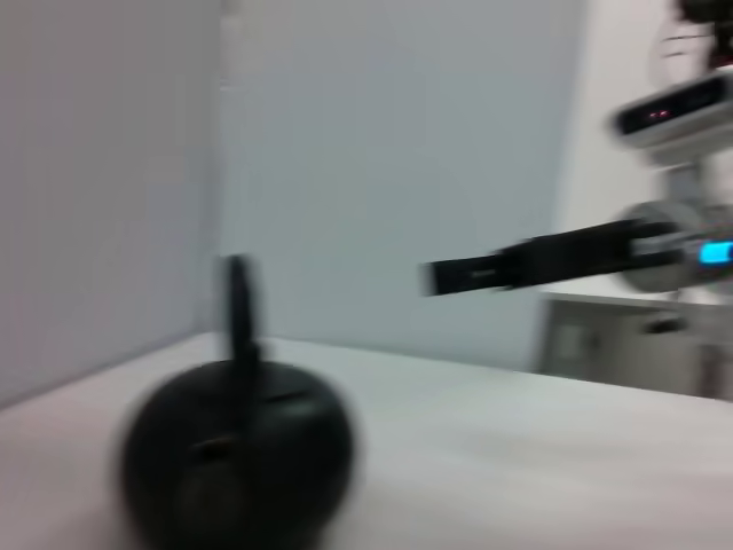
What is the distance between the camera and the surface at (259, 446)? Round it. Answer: 33 cm.
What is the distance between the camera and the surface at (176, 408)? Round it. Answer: 35 cm.
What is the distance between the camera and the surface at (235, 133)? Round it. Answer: 84 cm.
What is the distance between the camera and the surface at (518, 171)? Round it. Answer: 75 cm.
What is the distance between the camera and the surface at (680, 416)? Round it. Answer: 64 cm.
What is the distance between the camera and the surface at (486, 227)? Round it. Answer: 77 cm.
